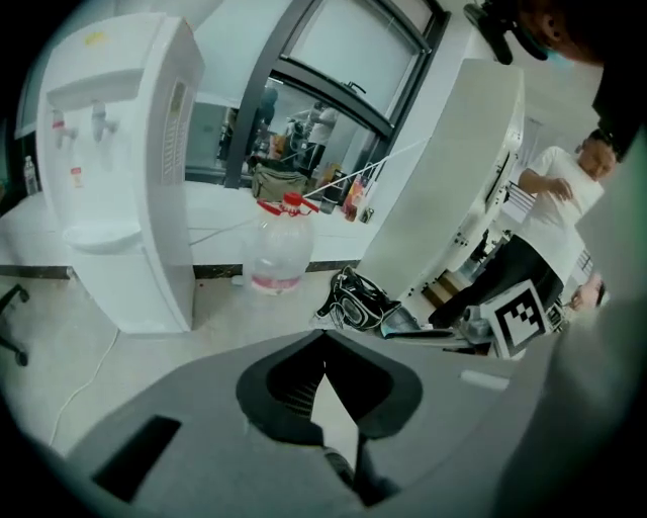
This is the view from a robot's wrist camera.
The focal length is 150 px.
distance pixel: not found
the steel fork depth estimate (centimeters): no steel fork visible
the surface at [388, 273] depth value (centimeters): 100.8
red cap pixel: [292, 199]
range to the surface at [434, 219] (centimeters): 75.3
